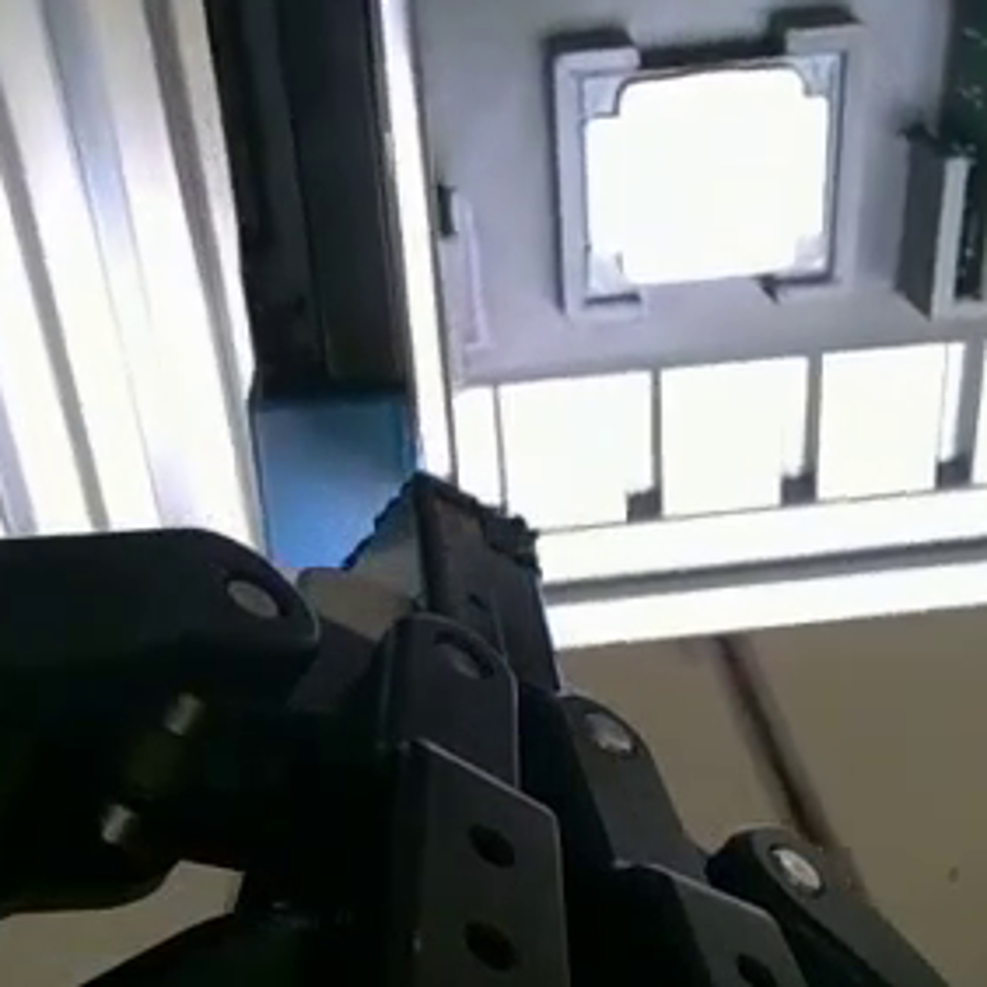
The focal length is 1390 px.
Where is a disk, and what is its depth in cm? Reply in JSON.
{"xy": [327, 467], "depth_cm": 17.2}
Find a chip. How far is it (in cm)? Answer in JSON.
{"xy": [701, 173], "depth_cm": 28.6}
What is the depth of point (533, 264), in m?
0.309
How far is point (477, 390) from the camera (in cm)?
33.4
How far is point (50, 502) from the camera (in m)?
0.352
